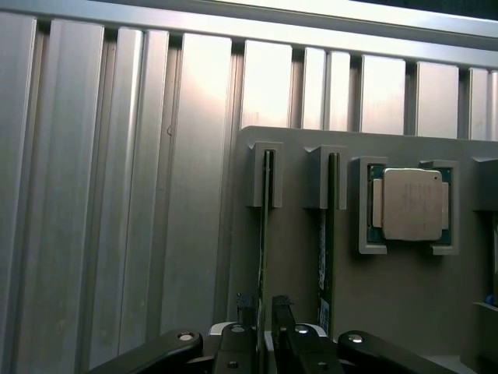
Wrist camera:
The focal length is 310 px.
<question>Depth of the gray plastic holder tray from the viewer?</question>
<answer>~7.6 in</answer>
